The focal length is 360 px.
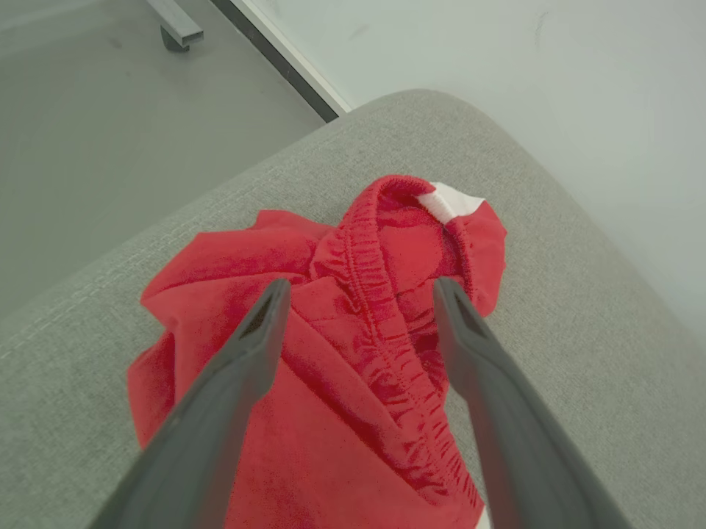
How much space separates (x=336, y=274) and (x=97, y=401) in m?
0.126

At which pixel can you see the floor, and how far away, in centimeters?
(34, 148), 51.9 centimeters

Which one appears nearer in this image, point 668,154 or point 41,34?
point 668,154

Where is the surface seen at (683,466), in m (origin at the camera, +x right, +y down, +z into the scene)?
(0.269, 0.165, 0.263)

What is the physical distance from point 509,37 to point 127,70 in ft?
2.071

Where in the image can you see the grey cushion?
[587,322]

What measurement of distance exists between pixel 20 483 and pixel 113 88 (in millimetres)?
665

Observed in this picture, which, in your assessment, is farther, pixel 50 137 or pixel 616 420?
pixel 50 137

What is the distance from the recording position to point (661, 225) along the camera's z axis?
0.392 meters

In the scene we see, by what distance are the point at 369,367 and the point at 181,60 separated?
758 mm

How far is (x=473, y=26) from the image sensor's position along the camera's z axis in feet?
1.302

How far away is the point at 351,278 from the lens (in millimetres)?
177

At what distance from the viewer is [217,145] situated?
0.616 m

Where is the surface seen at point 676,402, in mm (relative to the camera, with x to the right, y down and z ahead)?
(294, 125, 299)

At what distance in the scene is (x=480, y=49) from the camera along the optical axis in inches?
15.93

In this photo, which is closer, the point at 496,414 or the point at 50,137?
the point at 496,414

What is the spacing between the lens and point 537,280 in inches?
11.58

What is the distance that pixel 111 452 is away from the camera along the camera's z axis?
157 millimetres

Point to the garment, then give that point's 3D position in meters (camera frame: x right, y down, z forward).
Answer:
[358,346], at (0.003, 0.039, 0.167)

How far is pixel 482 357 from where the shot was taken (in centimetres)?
7.6

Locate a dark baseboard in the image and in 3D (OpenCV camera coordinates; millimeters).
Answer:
(288, 66), at (-103, -321, 584)
